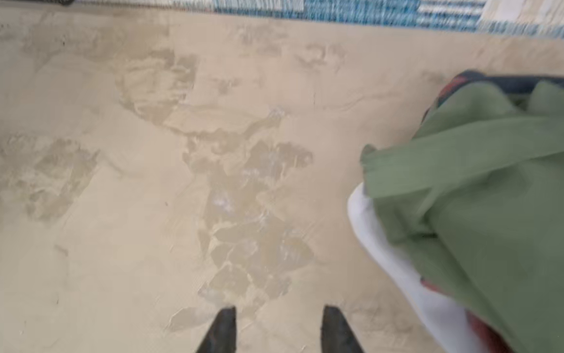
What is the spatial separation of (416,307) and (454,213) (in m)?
0.086

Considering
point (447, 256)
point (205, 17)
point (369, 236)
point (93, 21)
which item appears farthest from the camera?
point (93, 21)

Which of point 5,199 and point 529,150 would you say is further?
point 5,199

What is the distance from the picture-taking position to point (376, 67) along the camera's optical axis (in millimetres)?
344

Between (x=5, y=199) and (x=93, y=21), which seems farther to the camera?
(x=93, y=21)

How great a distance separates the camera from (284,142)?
31.4 cm

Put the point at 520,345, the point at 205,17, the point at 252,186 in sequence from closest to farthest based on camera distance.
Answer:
1. the point at 520,345
2. the point at 252,186
3. the point at 205,17

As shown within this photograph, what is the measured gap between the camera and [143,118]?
0.351 m

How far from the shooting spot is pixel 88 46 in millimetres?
426

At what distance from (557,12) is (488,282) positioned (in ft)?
1.118

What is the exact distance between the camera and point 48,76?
1.332 ft

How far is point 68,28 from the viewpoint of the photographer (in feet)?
1.487

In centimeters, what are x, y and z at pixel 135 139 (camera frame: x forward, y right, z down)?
(33.8, -15.2, -3.7)

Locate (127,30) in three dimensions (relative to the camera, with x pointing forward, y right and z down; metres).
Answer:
(0.431, -0.210, -0.187)

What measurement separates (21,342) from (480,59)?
0.467 m

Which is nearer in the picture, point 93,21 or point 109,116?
point 109,116

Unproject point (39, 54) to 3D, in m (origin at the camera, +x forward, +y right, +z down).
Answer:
(0.430, -0.330, -0.156)

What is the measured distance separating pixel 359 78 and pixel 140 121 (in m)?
0.238

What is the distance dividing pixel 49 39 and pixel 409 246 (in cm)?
52.2

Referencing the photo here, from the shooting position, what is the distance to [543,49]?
327 mm

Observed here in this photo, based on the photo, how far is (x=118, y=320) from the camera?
0.257 meters

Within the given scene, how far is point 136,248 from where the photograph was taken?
0.282 m

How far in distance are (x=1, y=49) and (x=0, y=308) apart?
0.364 meters
